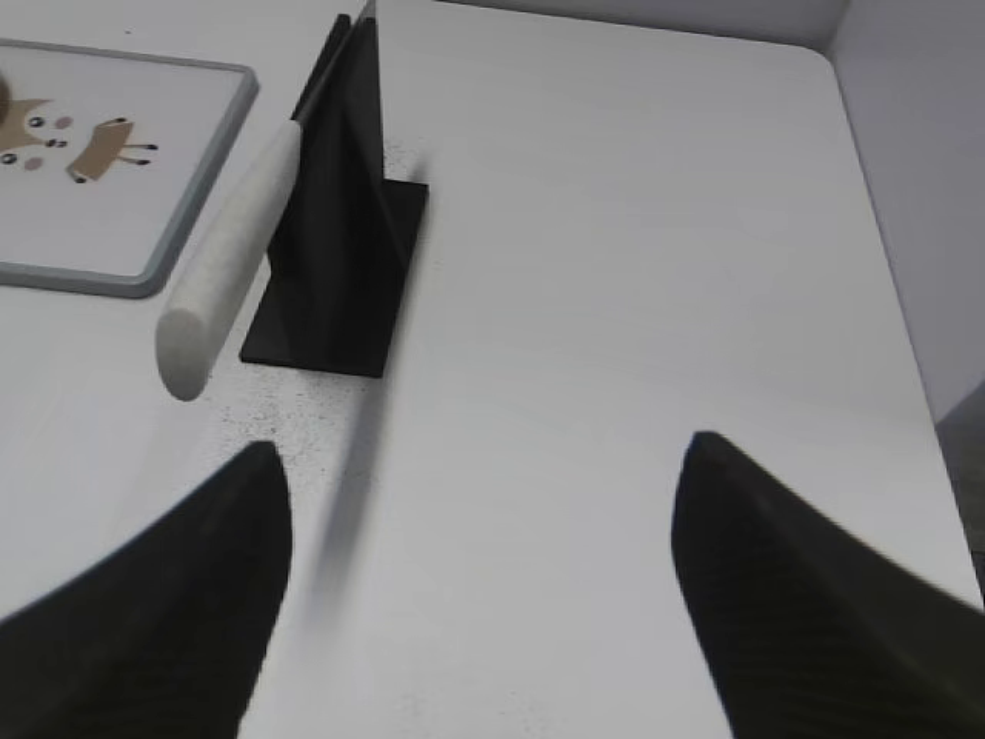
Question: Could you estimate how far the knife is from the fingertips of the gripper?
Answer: Approximately 18 centimeters

